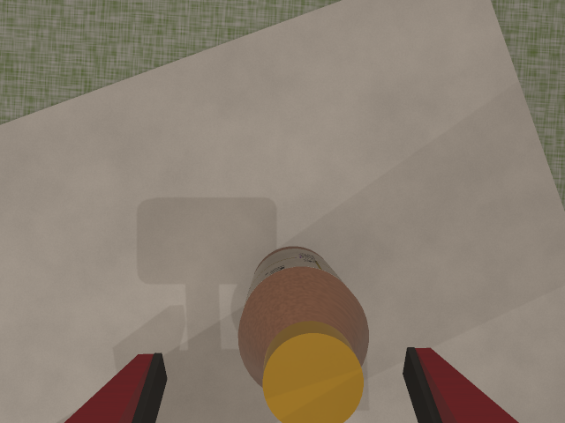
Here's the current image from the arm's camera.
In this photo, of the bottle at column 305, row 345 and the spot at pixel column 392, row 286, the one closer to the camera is the bottle at column 305, row 345.
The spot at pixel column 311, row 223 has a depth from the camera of 26.9 cm.
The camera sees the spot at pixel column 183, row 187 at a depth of 26.7 cm.
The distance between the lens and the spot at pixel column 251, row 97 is 26.7 cm.
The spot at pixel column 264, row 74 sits 26.6 cm from the camera.
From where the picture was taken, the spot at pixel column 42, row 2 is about 26.6 cm away.
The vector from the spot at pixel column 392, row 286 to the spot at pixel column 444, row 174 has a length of 7.8 cm.
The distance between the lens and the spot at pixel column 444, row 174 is 27.0 cm.
